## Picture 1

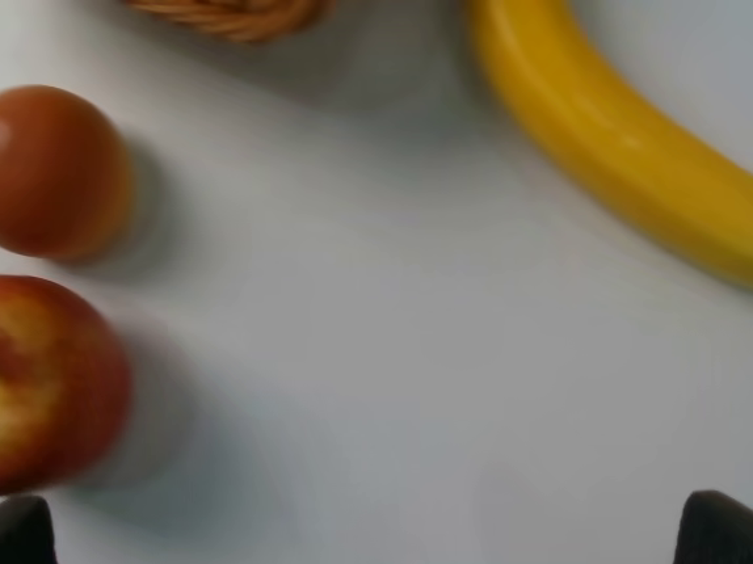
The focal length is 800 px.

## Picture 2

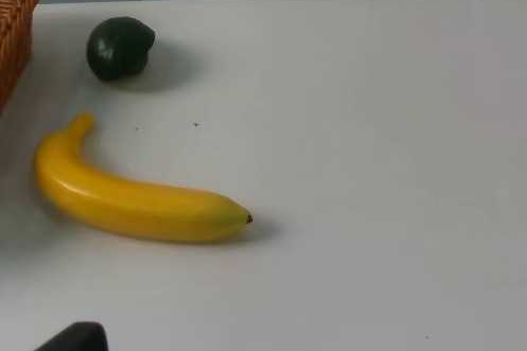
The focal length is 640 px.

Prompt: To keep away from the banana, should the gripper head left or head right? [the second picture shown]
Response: Right.

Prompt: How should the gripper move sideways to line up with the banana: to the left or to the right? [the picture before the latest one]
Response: Right.

